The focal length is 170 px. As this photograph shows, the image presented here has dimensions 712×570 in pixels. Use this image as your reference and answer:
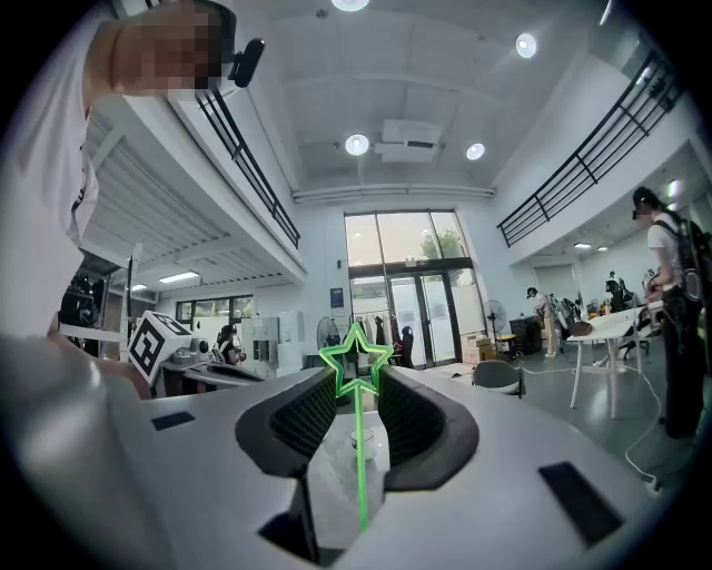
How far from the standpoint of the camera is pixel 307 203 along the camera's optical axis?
424.1 cm

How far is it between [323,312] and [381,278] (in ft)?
5.254

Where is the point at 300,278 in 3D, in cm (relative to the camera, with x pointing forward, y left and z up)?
(352.1, 124.4, 9.2)

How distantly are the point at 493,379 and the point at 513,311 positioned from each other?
11.697ft

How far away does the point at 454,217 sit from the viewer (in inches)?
182.37

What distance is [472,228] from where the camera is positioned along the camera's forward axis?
4136 mm

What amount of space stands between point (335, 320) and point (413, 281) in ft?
6.968

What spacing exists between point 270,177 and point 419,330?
4630mm

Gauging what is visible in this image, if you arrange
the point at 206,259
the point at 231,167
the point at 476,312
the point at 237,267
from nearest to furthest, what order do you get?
the point at 231,167, the point at 206,259, the point at 237,267, the point at 476,312

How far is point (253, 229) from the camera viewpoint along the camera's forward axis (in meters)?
1.874

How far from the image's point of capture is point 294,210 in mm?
4137

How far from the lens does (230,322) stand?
11.668 feet

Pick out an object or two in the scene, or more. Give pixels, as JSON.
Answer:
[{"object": "green star stick", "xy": [357, 379]}]

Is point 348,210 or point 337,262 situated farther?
point 348,210

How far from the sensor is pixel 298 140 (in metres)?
3.188

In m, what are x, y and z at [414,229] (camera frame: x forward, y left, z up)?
(4.493, -1.578, 1.503)

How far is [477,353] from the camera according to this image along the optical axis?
9.460 ft

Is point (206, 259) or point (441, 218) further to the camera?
point (441, 218)
